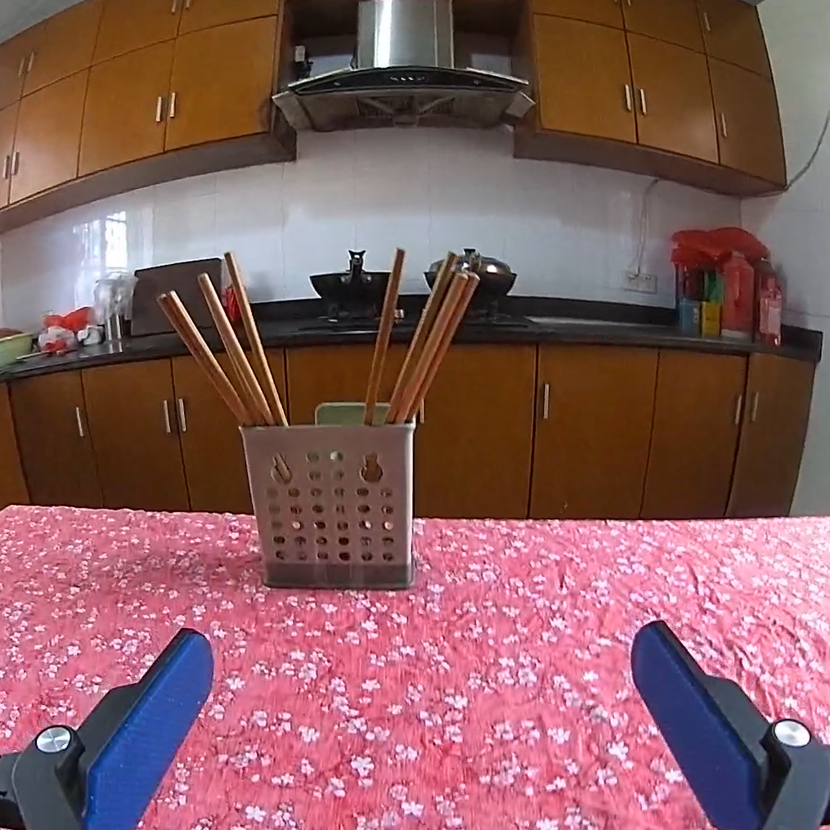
I need the width of the perforated grey utensil holder.
Answer: 12.9 centimetres
Is the perforated grey utensil holder farther from the camera than the red floral cloth, or is it the other way around?
Answer: The perforated grey utensil holder
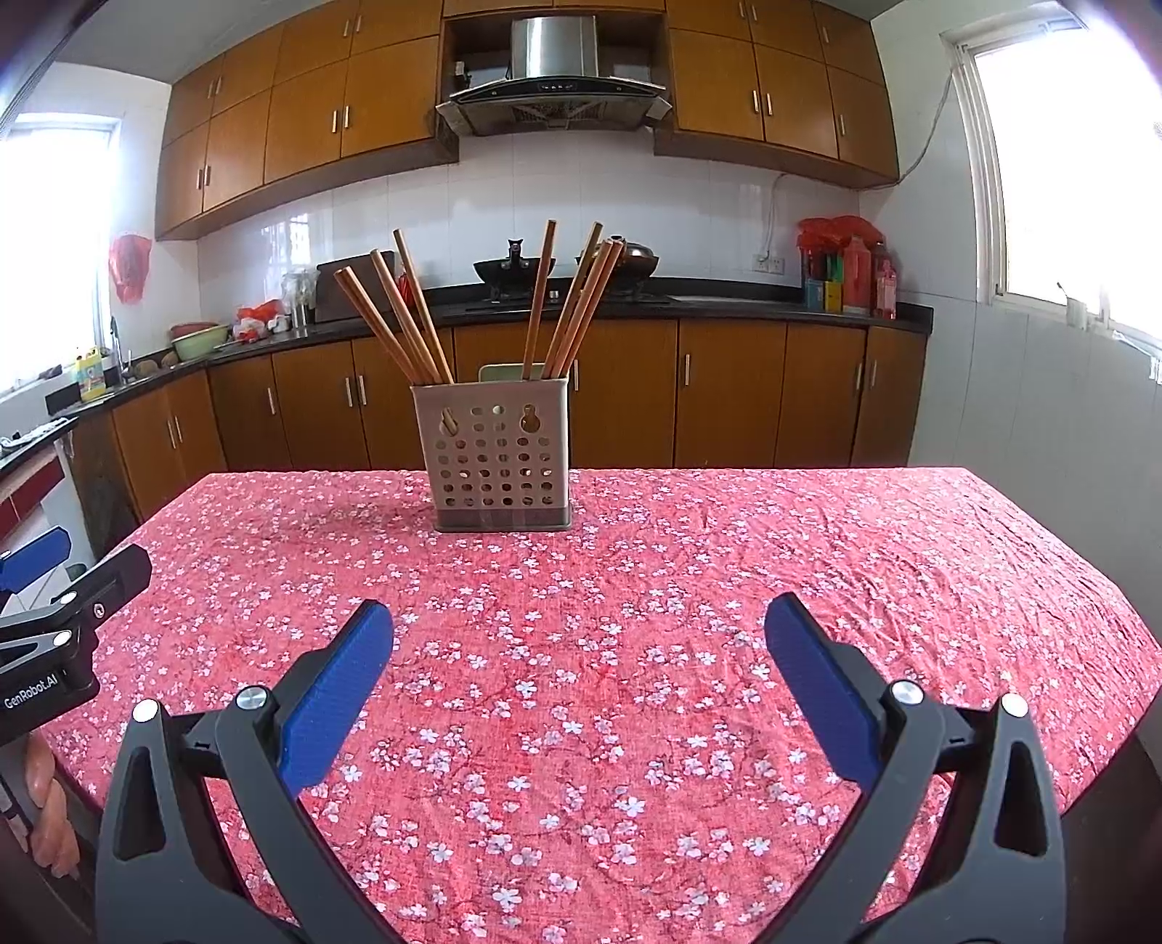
Is the perforated grey utensil holder farther from the camera than the red floral cloth, or is it the other way around?
Answer: The perforated grey utensil holder
